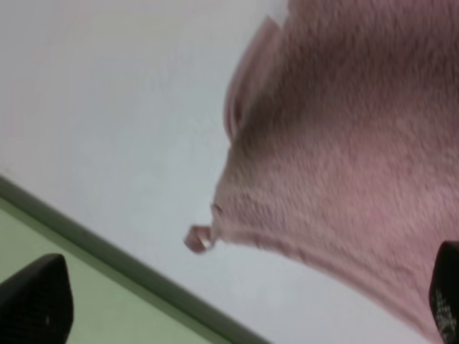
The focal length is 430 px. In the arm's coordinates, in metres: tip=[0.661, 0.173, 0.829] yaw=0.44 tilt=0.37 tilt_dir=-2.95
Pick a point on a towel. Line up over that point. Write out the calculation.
Towel: pixel (344, 143)
Going straight down, the gripper lands at: (301, 191)
Error right in the image ≈ 0.017 m
Error up in the image ≈ 0.023 m
Image right, in the arm's axes = (cos(yaw), sin(yaw)) = (cos(0.44), sin(0.44)) = (0.905, 0.426)
Image up, in the arm's axes = (-sin(yaw), cos(yaw)) = (-0.426, 0.905)
Move = error right × image right + error up × image up = 0.017 × (0.905, 0.426) + 0.023 × (-0.426, 0.905) = (0.006, 0.028) m
Goal = tip + move = (0.661, 0.173) + (0.006, 0.028) = (0.667, 0.201) m
Length of the move = √(0.006² + 0.028²) = 0.029 m
Lined up before moving (within 0.02 m)? 0.029 ≥ 0.02, so no
